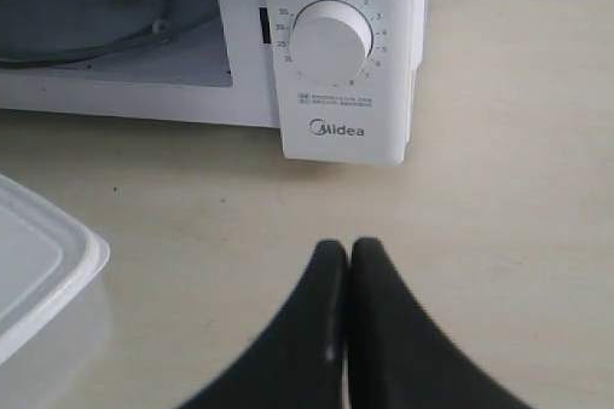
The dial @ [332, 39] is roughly 4.5 cm across.
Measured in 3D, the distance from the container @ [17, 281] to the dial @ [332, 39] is 19.0 cm.
